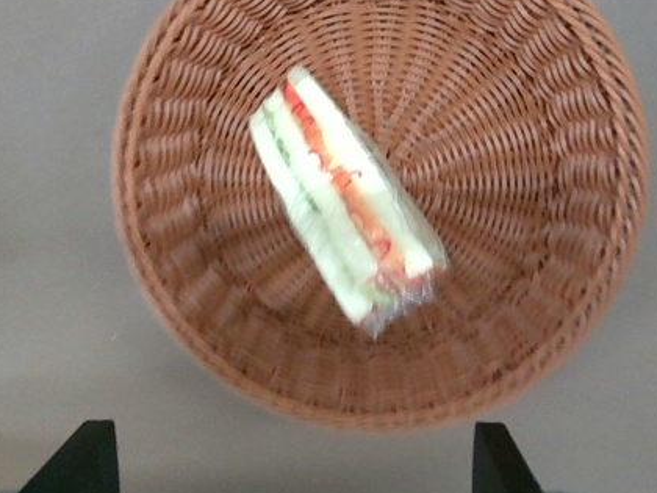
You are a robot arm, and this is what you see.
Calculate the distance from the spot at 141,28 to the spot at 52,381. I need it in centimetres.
~25.2 cm
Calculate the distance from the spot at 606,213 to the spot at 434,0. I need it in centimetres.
~15.5 cm
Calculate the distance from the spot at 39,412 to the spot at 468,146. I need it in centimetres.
~35.3 cm
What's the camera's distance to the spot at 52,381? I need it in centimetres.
~43.7 cm
